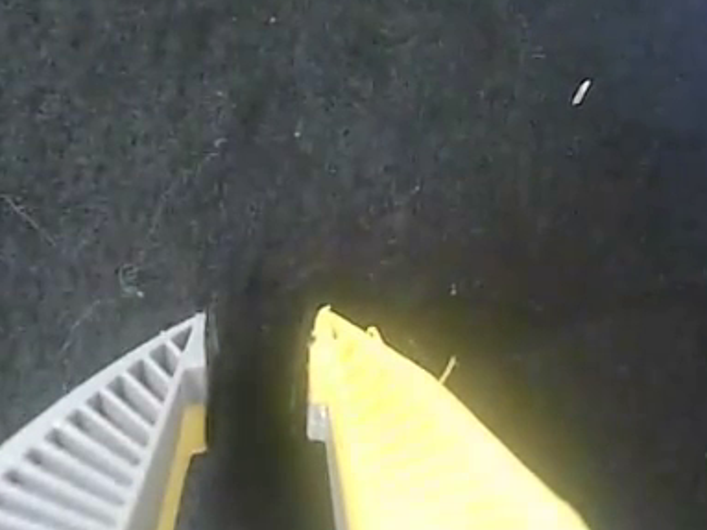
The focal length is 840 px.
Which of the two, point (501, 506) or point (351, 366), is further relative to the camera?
point (351, 366)

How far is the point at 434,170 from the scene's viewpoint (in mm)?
129

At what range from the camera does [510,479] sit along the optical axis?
0.092 meters

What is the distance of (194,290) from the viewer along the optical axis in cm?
12.7

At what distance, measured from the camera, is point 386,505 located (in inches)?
3.49

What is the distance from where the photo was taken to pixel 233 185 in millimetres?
127

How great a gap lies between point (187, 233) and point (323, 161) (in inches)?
0.93

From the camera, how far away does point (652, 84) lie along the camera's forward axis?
0.132 m

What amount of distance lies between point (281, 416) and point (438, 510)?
4.6cm

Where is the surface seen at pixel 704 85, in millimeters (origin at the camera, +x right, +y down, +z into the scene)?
(54, -28, 133)

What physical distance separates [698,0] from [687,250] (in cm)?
3.9

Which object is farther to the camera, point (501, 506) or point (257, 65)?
point (257, 65)

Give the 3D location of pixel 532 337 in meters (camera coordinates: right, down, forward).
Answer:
(0.027, 0.011, 0.131)

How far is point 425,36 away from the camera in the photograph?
0.128 metres

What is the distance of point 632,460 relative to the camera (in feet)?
0.433

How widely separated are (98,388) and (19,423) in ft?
0.107

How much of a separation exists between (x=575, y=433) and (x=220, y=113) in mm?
72

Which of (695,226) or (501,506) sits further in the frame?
(695,226)

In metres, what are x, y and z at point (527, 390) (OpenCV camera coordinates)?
(0.026, 0.019, 0.131)

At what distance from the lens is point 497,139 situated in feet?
0.424

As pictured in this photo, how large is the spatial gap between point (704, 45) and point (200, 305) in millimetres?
88
